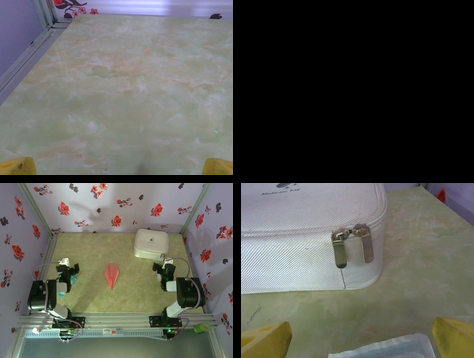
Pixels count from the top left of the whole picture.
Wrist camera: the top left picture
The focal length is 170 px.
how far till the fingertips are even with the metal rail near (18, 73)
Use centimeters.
roughly 20.5 cm
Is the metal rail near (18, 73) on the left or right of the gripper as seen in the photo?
left
